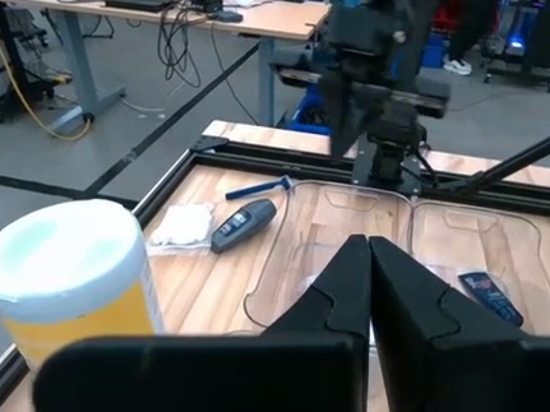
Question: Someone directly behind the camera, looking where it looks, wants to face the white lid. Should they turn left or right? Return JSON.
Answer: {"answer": "left"}

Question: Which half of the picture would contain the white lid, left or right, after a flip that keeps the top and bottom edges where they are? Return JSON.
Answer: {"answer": "right"}

